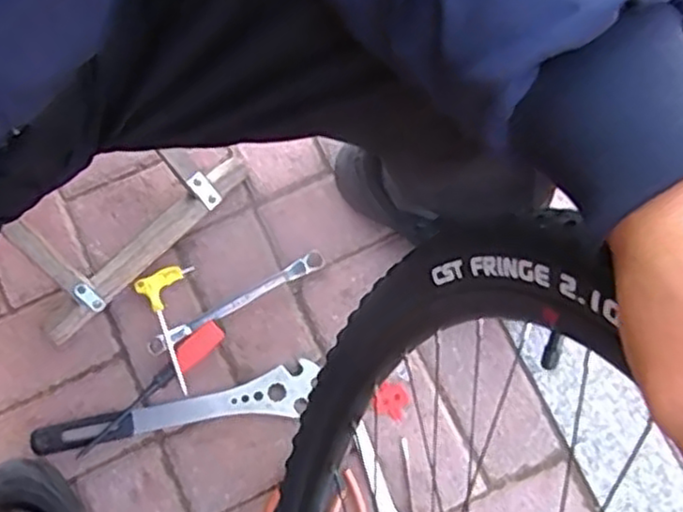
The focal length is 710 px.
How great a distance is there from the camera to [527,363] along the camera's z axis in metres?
0.794

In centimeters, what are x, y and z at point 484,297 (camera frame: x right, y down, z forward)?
(8.9, 2.6, 44.3)

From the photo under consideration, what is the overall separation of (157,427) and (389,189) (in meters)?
0.361

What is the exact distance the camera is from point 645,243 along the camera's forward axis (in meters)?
0.224

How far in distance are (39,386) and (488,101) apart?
685mm

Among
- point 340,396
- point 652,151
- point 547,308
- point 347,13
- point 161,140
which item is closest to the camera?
point 652,151

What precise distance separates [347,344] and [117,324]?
313 millimetres

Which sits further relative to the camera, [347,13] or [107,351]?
[107,351]

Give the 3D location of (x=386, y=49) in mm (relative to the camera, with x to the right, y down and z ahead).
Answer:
(19, -90, 310)

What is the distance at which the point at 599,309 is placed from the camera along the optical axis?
0.329 metres

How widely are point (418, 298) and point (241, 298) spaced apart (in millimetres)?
342

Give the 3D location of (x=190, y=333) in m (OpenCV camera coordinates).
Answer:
(-0.166, 0.085, 0.785)

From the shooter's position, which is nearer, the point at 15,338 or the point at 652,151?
the point at 652,151

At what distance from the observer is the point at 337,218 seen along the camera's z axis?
32.69 inches

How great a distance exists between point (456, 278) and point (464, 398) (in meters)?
0.363

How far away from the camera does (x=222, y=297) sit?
0.811 m

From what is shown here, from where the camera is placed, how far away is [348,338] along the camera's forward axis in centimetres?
62.0

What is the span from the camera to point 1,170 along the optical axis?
1.325 ft

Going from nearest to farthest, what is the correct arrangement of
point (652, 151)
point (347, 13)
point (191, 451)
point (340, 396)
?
point (652, 151) < point (347, 13) < point (340, 396) < point (191, 451)

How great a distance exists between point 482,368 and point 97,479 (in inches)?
17.28

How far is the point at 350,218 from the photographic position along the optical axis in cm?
83.0

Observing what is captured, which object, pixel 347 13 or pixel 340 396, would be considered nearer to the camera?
pixel 347 13

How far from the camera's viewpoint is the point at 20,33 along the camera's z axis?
242 mm
